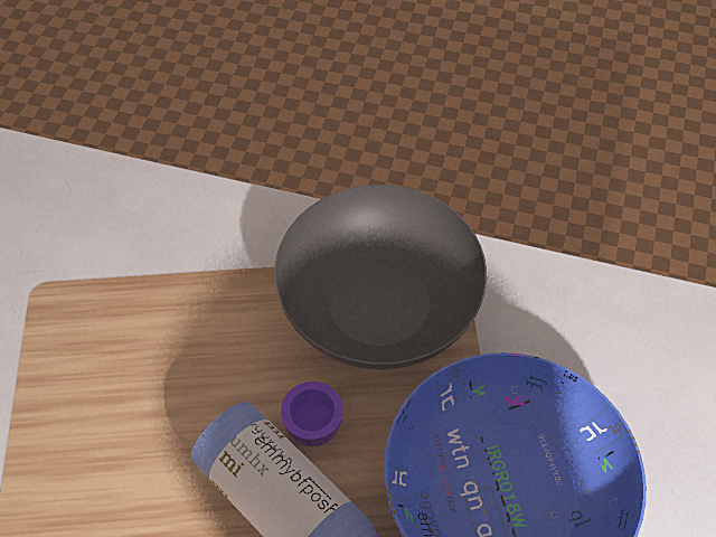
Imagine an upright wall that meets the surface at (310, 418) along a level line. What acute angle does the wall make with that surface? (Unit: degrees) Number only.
90

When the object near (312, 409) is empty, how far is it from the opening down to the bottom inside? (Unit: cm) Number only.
1.3

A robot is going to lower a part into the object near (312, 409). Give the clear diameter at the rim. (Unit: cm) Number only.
2.5

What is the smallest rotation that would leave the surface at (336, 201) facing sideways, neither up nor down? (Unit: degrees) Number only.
13

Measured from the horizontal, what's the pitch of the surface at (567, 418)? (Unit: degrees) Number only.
46

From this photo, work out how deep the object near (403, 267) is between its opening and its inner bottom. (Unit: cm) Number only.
3.8

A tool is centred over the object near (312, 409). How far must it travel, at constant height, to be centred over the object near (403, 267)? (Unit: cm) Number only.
8.8

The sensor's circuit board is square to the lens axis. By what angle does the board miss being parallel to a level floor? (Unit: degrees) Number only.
32

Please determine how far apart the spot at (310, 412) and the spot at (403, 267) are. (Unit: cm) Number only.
11.4

